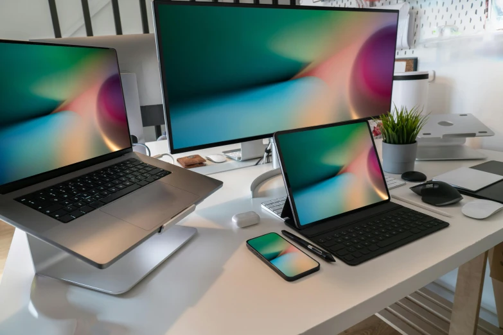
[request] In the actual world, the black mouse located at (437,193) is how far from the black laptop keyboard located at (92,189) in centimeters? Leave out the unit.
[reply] 71.6
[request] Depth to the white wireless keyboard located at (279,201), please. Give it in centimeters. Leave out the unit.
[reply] 94.2
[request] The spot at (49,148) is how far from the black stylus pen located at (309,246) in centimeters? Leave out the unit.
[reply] 50.1
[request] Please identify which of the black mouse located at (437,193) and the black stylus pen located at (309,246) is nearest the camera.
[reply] black stylus pen
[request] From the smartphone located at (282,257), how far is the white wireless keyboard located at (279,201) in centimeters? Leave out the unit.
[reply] 23.0
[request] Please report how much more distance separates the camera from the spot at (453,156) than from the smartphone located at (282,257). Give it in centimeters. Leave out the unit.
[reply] 49.0
